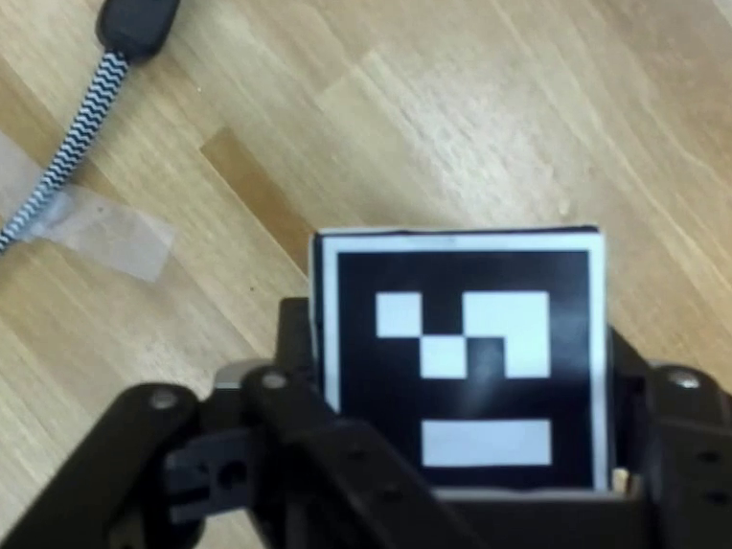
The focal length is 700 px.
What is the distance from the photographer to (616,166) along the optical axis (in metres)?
0.21

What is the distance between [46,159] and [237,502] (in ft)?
0.41

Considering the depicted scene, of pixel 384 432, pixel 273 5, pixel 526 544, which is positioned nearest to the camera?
pixel 526 544

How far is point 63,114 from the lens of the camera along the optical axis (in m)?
0.19

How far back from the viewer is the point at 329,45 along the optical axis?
7.71 inches

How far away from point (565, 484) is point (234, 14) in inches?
5.71

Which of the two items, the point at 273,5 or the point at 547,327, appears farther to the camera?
the point at 273,5

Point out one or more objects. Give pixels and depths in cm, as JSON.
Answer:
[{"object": "table", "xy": [729, 147], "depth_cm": 21.2}]

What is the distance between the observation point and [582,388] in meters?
0.14

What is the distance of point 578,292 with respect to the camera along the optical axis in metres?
0.14

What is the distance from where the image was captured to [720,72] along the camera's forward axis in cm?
20.8

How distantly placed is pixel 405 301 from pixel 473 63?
0.310 feet

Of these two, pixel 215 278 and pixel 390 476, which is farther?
pixel 215 278

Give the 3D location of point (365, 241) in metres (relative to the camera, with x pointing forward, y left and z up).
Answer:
(0.136, 0.000, 0.006)

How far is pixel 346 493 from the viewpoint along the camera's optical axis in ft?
0.29

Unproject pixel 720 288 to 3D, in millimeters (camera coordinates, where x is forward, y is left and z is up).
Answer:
(219, -105, -4)

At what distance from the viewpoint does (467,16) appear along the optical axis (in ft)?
0.65

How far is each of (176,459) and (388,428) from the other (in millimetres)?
45
